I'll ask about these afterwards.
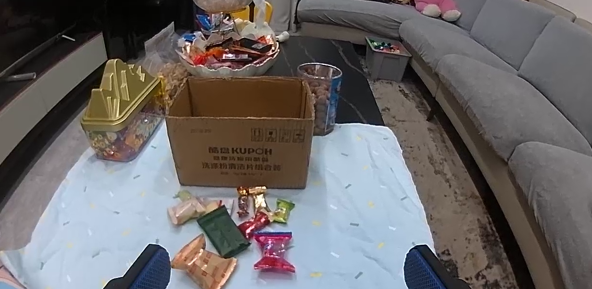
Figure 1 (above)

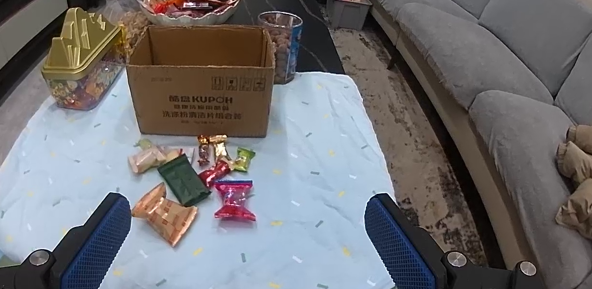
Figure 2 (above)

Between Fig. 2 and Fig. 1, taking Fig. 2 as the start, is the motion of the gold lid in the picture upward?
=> no
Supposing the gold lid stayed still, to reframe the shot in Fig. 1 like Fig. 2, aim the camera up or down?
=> down
